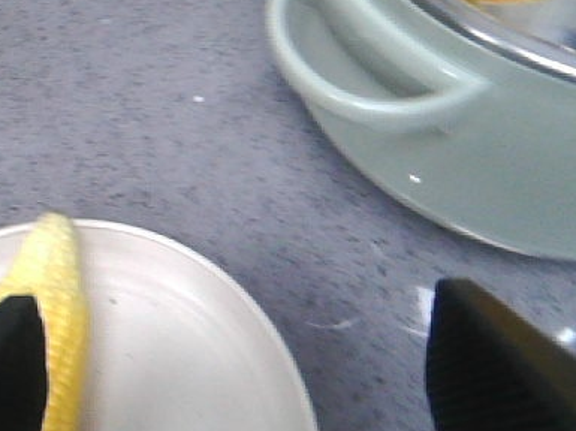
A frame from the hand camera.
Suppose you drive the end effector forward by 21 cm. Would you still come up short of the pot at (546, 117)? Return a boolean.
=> False
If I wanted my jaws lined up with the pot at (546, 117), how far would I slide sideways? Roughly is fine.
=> I'd say 9 cm to the right.
